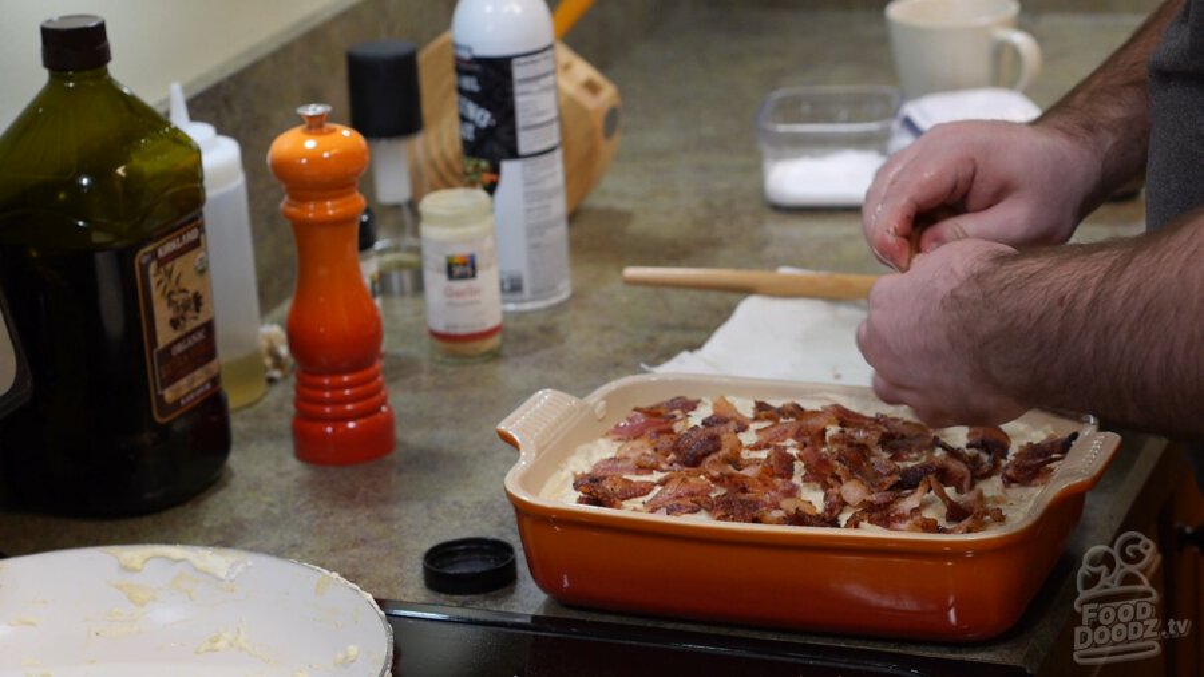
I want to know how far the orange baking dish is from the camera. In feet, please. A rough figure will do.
4 feet

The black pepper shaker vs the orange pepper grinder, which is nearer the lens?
The orange pepper grinder

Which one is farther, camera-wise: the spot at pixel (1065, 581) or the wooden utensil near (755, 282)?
The wooden utensil near (755, 282)

